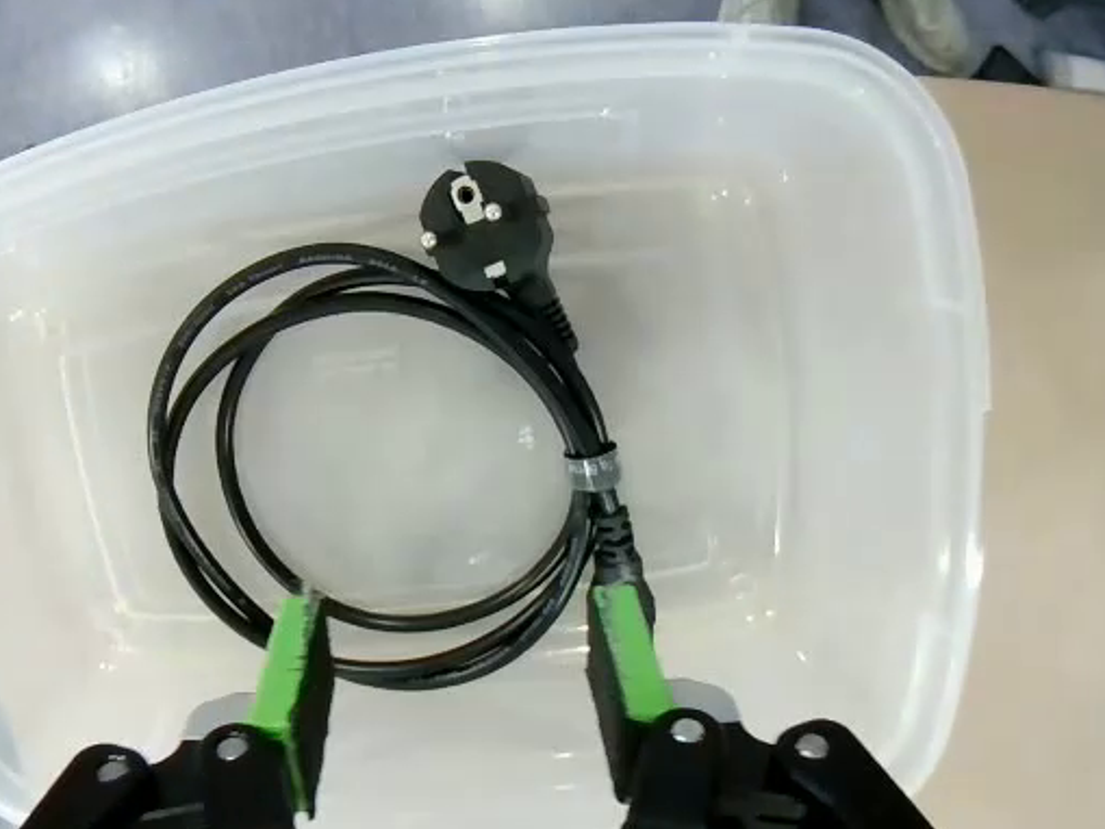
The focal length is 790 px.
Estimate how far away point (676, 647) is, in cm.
27.9
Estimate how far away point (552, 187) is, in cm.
25.0
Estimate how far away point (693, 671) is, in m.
0.268
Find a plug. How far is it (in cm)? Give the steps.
Pixel: (487, 231)
Opposite edges: (489, 292), (542, 197)
Span in pixels = √((542 - 489)² + (292 - 197)²) = 109 px
Physical span ≈ 3.2 cm
Distance from the camera = focal length × physical span / span in pixels = 790 × 3.2 / 109 = 23.2 cm
